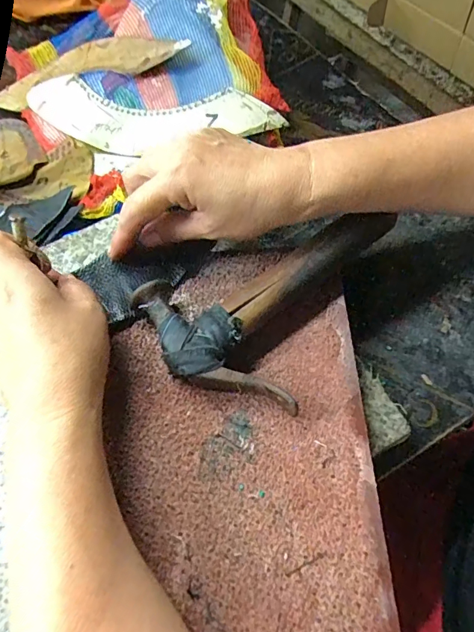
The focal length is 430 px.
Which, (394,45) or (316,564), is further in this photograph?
(394,45)

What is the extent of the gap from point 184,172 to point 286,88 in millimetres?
290

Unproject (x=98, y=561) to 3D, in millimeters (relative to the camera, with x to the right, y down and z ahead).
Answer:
(-59, 106, 185)

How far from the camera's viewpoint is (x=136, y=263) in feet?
1.021

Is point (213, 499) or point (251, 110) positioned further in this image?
point (251, 110)

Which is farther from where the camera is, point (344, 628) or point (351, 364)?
point (351, 364)

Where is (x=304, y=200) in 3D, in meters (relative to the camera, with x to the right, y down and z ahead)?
(0.041, -0.070, 0.261)

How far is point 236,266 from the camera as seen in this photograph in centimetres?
31.4

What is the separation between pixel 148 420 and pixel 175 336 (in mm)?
55

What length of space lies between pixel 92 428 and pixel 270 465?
0.100 meters

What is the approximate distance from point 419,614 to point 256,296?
0.337 m

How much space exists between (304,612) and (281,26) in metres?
0.585

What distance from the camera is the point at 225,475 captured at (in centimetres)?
24.5

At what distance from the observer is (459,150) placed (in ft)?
0.831

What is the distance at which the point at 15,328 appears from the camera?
9.07 inches

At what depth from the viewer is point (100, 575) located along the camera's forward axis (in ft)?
0.598

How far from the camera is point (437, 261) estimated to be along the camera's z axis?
1.139 ft

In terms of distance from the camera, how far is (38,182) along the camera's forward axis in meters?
0.424

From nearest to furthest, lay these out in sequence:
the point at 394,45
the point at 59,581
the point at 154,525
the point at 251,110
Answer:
1. the point at 59,581
2. the point at 154,525
3. the point at 251,110
4. the point at 394,45

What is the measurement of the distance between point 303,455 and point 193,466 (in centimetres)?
6.3

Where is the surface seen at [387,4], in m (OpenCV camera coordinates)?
(0.326, -0.674, 0.934)

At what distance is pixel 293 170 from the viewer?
257 millimetres

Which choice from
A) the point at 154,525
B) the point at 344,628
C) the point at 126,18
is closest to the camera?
the point at 344,628
